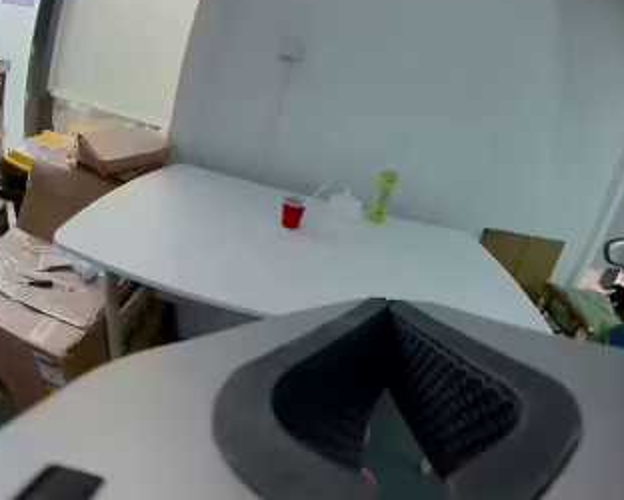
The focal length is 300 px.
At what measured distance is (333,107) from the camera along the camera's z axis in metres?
1.005

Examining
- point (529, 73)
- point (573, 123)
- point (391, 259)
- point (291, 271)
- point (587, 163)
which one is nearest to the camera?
point (291, 271)

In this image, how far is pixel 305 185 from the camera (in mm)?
1157

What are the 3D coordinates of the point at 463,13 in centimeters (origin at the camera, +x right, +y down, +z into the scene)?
(54.2, -87.8, 79.9)

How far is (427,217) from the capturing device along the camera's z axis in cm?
123.5

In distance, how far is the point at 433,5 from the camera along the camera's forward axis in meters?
0.793

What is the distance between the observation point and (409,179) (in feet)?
3.755

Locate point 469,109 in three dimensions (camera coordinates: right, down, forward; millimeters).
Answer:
(616, -545, 993)

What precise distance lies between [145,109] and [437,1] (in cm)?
138.3

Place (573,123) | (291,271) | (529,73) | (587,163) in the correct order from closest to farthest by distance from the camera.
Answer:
1. (291,271)
2. (529,73)
3. (573,123)
4. (587,163)

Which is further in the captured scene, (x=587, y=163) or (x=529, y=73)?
(x=587, y=163)

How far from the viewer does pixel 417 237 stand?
97.4 cm

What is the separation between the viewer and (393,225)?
1022 mm

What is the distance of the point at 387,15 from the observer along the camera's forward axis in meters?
0.826

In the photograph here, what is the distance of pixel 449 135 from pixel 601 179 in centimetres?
107.5

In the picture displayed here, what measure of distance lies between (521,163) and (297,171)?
100.7cm

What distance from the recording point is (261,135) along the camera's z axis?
1.063 metres

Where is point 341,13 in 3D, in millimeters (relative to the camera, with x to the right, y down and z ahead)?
(64, -808, 833)

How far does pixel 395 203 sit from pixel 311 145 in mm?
418

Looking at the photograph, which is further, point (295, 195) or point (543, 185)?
point (543, 185)

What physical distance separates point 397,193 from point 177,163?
0.865 m

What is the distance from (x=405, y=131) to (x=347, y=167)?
26.7 centimetres
